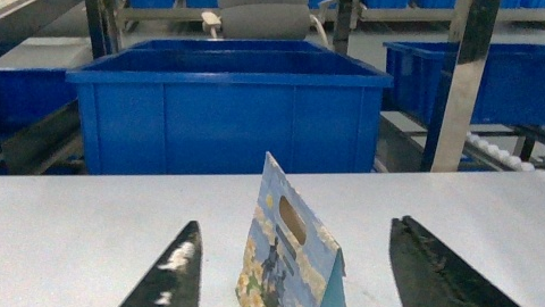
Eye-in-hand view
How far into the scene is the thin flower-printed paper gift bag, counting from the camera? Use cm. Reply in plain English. 34.2 cm, roughly.
